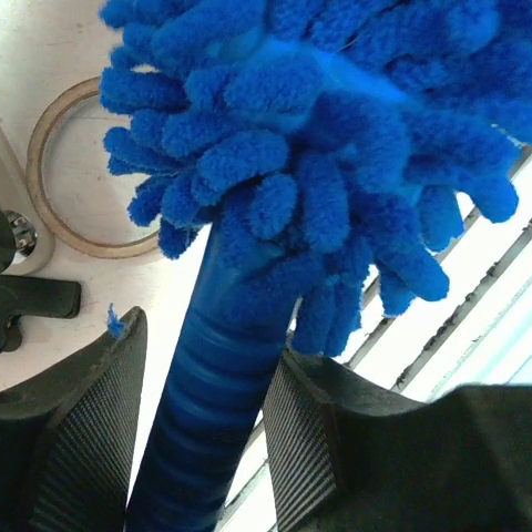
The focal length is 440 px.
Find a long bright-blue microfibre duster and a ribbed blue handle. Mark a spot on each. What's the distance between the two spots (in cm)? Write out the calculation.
Long bright-blue microfibre duster: pixel (320, 130), depth ≈ 8.5 cm
Ribbed blue handle: pixel (224, 360), depth ≈ 9.7 cm
Offset in the image plane ≈ 5.1 cm
Depth offset = 9.7 − 8.5 = 1.2 cm
Straight-line distance = √(offset in the image plane² + depth offset²) = √(5.1² + 1.2²) = 5.2 cm
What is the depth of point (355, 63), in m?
0.084
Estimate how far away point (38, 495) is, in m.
0.061
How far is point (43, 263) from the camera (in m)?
0.238
